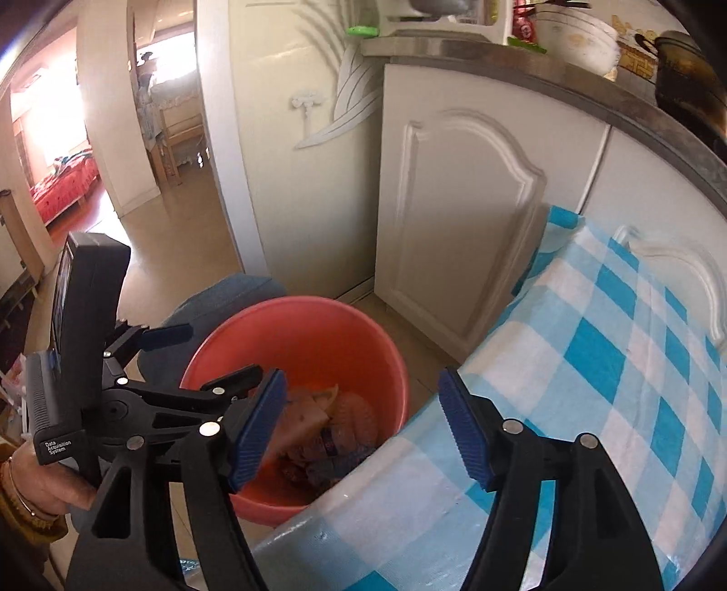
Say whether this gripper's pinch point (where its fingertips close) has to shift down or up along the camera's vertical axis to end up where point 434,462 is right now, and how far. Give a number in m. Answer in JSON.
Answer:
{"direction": "down", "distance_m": 0.041}

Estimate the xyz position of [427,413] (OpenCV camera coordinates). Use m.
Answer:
(0.033, 0.060, 0.139)

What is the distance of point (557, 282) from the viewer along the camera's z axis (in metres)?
0.199

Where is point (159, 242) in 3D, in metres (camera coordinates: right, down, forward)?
(-1.201, -0.340, 1.280)

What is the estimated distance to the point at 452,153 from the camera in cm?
40.9

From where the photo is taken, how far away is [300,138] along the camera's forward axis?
0.486 metres

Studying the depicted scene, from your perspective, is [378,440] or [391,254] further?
[391,254]

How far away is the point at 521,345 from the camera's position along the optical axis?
0.159 m

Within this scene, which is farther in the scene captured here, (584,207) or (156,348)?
(584,207)

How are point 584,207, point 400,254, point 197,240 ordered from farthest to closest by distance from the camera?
point 197,240 → point 400,254 → point 584,207

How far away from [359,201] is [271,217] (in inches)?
9.76

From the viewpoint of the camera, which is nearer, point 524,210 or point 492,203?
point 524,210

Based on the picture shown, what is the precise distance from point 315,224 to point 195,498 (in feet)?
2.170

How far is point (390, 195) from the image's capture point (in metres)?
0.582

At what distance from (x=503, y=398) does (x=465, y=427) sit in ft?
0.231

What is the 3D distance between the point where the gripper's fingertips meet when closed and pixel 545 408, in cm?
10.7

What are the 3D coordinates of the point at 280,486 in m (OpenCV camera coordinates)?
(-0.108, 0.235, 0.285)

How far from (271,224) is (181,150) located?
2.121m

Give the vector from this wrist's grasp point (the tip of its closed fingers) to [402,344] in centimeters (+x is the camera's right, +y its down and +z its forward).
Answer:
(10.5, 9.0, 66.6)

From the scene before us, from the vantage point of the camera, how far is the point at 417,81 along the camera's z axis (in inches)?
14.40

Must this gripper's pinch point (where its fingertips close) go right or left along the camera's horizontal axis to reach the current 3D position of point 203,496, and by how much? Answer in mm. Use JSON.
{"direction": "left", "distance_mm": 38}

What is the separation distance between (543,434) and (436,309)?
553 millimetres

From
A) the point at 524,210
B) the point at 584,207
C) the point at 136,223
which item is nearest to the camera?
the point at 584,207

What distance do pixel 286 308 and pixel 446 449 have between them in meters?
0.223

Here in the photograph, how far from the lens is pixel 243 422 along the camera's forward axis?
0.251ft

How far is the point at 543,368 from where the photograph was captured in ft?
0.483

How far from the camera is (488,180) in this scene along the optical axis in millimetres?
387
